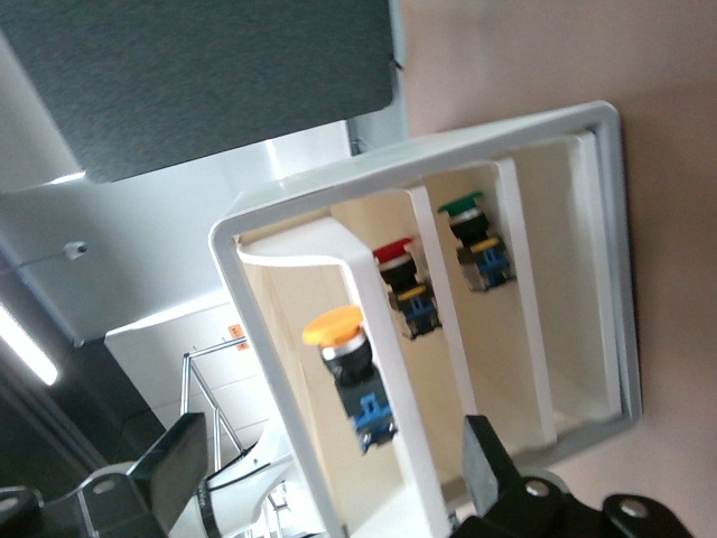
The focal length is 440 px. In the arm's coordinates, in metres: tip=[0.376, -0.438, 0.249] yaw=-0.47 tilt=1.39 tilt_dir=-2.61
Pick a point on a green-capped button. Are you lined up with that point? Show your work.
Green-capped button: at (476, 240)
Where the gripper would land, going straight down: right of the image
Offset right in the image ≈ -0.126 m
Offset up in the image ≈ -0.121 m
Image right, in the arm's axes = (cos(yaw), sin(yaw)) = (cos(-0.47), sin(-0.47)) = (0.892, -0.453)
Image up, in the arm's axes = (-sin(yaw), cos(yaw)) = (0.453, 0.892)
Move = offset right · image right + offset up · image up = -0.126 · (0.892, -0.453) + (-0.121) · (0.453, 0.892) = (-0.167, -0.051) m
New position = tip + move = (0.376, -0.438) + (-0.167, -0.051) = (0.209, -0.489) m
Distance to move = √((-0.167)² + (-0.051)²) = 0.175 m
Lined up (within 0.02 m)? 0.175 ≥ 0.02, so no
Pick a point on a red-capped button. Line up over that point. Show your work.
Red-capped button: at (403, 291)
Where the gripper would land, going straight down: right of the image
Offset right in the image ≈ -0.109 m
Offset up in the image ≈ -0.136 m
Image right, in the arm's axes = (cos(yaw), sin(yaw)) = (cos(-0.47), sin(-0.47)) = (0.892, -0.453)
Image up, in the arm's axes = (-sin(yaw), cos(yaw)) = (0.453, 0.892)
Move = offset right · image right + offset up · image up = -0.109 · (0.892, -0.453) + (-0.136) · (0.453, 0.892) = (-0.159, -0.072) m
New position = tip + move = (0.376, -0.438) + (-0.159, -0.072) = (0.217, -0.510) m
Distance to move = √((-0.159)² + (-0.072)²) = 0.175 m
Already lined up (within 0.02 m)? 0.175 ≥ 0.02, so no
